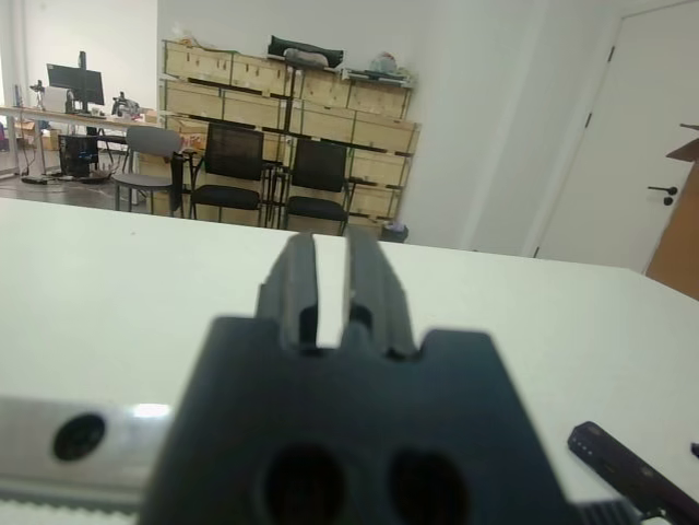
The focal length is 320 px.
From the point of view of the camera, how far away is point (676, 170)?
1683 millimetres

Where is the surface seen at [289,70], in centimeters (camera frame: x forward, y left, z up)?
(242.0, 30.2, 145.4)

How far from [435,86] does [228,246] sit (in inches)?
105.55

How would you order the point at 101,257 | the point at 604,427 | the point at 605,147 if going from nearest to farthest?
the point at 604,427, the point at 101,257, the point at 605,147

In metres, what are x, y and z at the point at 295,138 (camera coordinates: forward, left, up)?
(2.518, 0.271, 0.983)

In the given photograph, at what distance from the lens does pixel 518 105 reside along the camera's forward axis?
244.4cm

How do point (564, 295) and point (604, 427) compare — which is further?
point (564, 295)

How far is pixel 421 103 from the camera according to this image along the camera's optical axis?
2648 millimetres

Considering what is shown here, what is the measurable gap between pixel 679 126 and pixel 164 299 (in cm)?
261.5

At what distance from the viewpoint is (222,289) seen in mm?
405

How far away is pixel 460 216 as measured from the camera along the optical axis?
2.742 m

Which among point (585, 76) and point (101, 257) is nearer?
point (101, 257)

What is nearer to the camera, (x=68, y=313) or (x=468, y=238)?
(x=68, y=313)

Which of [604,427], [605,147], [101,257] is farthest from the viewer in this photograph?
[605,147]

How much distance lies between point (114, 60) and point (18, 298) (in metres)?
3.929

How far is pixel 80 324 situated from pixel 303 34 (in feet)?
9.789

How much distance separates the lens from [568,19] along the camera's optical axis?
224.0 centimetres

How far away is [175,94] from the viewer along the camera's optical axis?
2.367m

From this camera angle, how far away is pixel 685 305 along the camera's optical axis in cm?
66.3

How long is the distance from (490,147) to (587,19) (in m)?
1.035

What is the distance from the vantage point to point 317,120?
2.540 m

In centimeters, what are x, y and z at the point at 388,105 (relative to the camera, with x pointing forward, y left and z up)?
(267.2, -48.2, 131.4)

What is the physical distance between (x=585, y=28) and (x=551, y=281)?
8.821 ft
